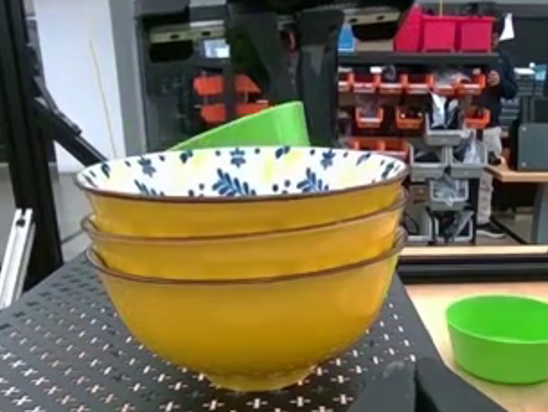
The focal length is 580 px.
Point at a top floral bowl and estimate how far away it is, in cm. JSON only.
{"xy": [245, 179], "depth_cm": 27.8}
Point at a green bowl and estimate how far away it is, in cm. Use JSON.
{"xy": [520, 321], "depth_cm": 60.4}
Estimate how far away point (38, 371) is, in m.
0.247
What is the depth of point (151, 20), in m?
0.382
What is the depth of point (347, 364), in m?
0.256
